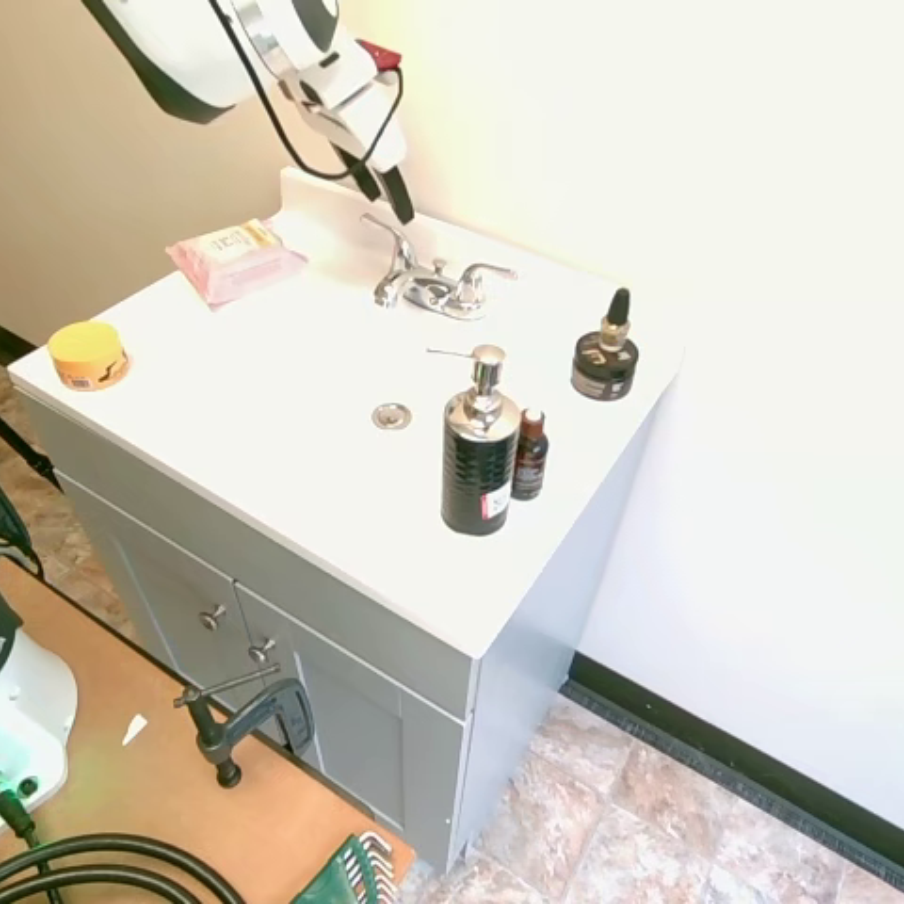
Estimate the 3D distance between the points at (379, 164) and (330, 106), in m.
0.072
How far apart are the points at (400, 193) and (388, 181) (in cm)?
2.2
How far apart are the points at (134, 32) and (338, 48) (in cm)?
20.2
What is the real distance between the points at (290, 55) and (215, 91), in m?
0.074
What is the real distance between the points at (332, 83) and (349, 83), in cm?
1.6
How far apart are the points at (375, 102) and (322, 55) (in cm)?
6.7
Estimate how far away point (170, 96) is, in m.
0.641
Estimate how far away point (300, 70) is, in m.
0.719
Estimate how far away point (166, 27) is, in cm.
61.2
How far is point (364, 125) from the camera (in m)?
0.723
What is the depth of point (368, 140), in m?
0.731
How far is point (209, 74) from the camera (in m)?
0.632
